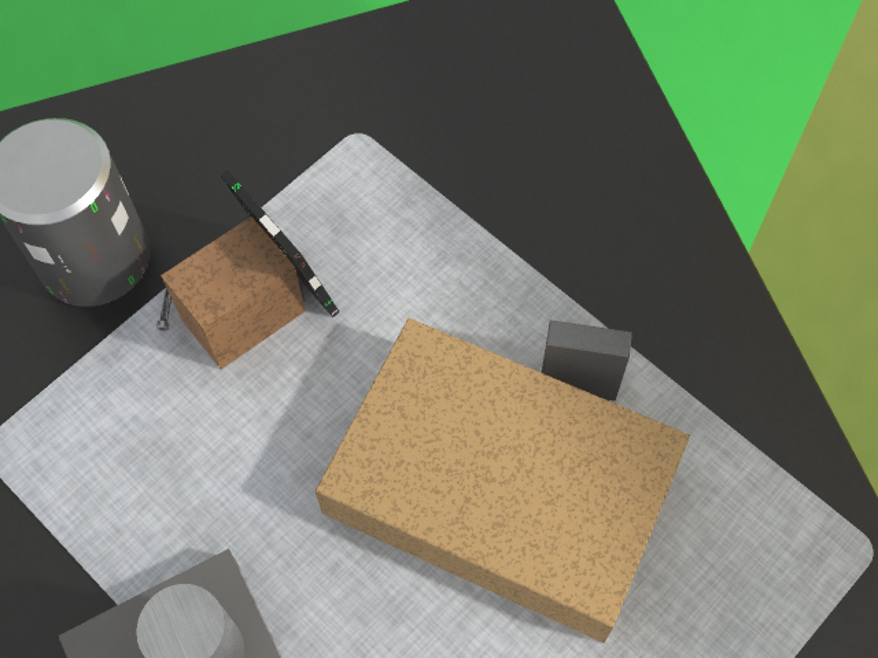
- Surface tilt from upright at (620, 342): 90 deg
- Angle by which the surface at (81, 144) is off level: 0 deg
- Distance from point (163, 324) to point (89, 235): 3.2 inches
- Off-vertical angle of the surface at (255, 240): 90 deg
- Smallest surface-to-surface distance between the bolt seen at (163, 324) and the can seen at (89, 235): 0.7 inches
